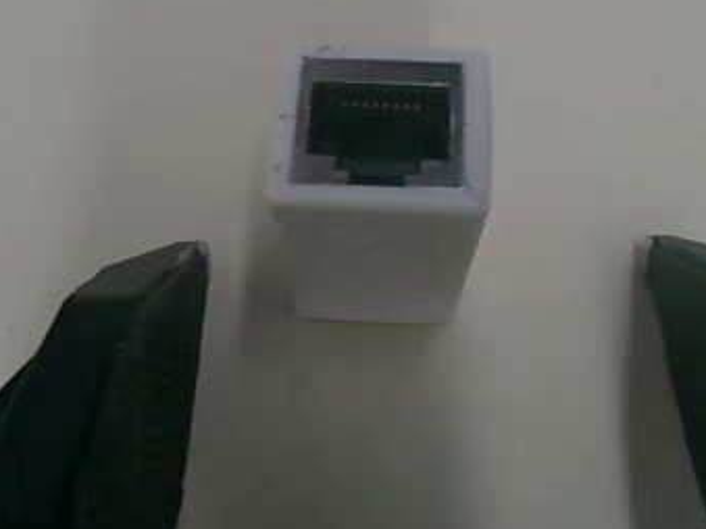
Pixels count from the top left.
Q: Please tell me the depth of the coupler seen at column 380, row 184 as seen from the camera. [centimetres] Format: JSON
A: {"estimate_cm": 7.9}
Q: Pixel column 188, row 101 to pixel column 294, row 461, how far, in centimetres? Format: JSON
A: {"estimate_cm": 5.3}
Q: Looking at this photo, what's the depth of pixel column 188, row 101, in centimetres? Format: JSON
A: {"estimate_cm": 11.7}
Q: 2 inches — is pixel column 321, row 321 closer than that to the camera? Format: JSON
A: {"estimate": false}
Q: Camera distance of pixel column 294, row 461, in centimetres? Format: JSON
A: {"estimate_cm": 9.6}
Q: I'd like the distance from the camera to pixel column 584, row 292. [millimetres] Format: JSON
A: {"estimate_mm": 103}
